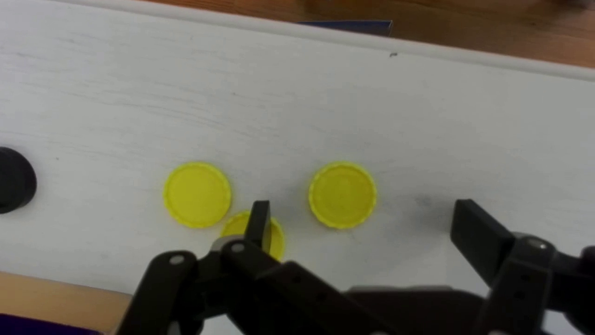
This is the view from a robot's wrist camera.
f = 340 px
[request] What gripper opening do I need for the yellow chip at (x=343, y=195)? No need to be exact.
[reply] It measures about 3 cm.
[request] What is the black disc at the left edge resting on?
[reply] The black disc is on the white surface.
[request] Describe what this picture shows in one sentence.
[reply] A black gripper is held over a white surface with three yellow round discs and a black disc on it.
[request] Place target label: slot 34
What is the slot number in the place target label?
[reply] 34
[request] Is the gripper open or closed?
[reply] It is open.
